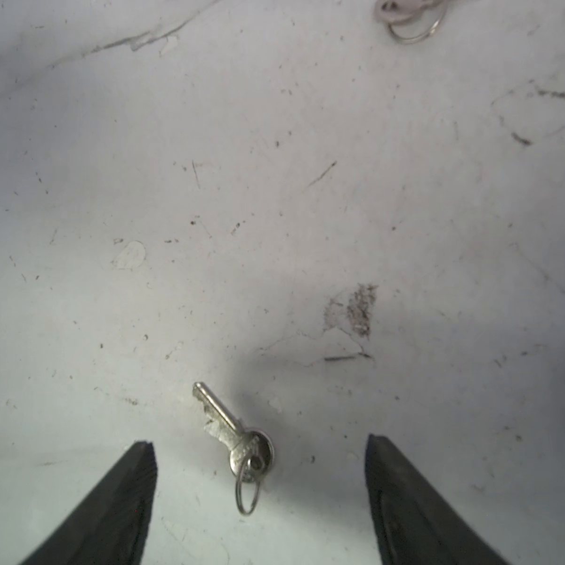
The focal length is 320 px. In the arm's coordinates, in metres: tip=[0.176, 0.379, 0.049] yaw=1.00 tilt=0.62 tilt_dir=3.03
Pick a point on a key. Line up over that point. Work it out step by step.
Key: at (232, 430)
Spot straight below the gripper: (278, 418)
Error right in the picture ≈ -0.020 m
Error up in the picture ≈ -0.007 m
Picture right, in the arm's axes = (cos(yaw), sin(yaw)) = (cos(1.00), sin(1.00)) = (0.540, 0.841)
Picture up, in the arm's axes = (-sin(yaw), cos(yaw)) = (-0.841, 0.540)
Move = error right × picture right + error up × picture up = -0.020 × (0.540, 0.841) + (-0.007) × (-0.841, 0.540) = (-0.005, -0.021) m
Goal = tip + move = (0.176, 0.379) + (-0.005, -0.021) = (0.171, 0.358) m
Length of the move = √((-0.005)² + (-0.021)²) = 0.022 m
Lined up before the move (within 0.02 m)? 0.022 ≥ 0.02, so no
